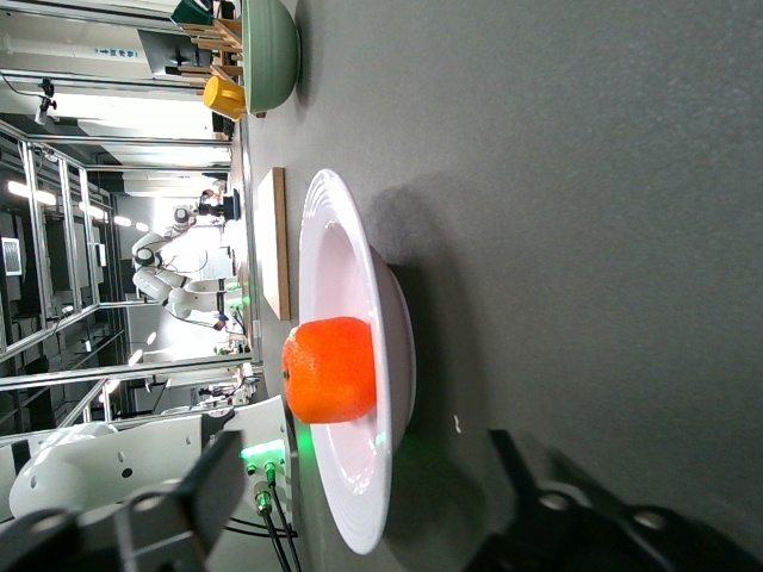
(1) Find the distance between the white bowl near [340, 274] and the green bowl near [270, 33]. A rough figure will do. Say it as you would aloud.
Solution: Thirty centimetres
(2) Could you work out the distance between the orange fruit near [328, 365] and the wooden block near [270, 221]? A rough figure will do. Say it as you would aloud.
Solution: Fifty-four centimetres
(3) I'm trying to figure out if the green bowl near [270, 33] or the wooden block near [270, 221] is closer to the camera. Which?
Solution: The green bowl
